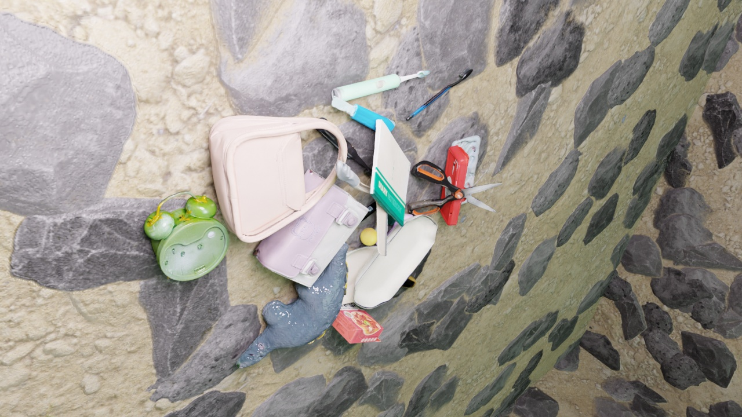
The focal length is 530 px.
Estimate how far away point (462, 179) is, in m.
1.239
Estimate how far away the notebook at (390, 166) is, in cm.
106.4
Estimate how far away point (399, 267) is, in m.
1.227
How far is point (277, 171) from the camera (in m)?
0.819
